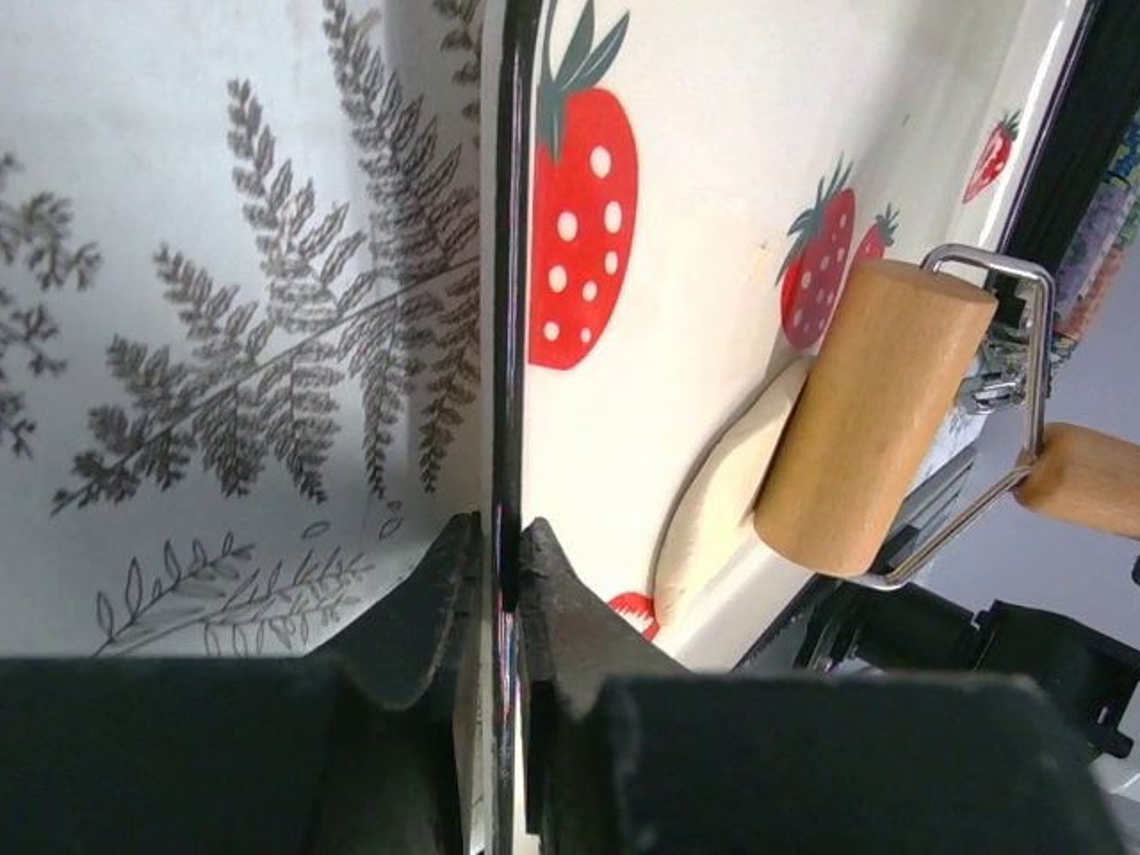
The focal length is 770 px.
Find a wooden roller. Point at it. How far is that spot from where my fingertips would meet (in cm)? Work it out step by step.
Where the fingertips would meet: at (496, 532), depth ≈ 14.9 cm
Wooden roller: at (911, 321), depth ≈ 21.3 cm
Forward = object depth − fingertip depth = 21.3 − 14.9 = 6.4 cm
Right of the fingertips ≈ 11.5 cm
Down from the fingertips ≈ -5.1 cm
Distance = √(forward² + right² + down²) = √(6.4² + 11.5² + (-5.1)²) = 14.1 cm
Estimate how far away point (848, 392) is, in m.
0.226
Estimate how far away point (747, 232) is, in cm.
18.8
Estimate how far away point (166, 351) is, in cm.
9.4
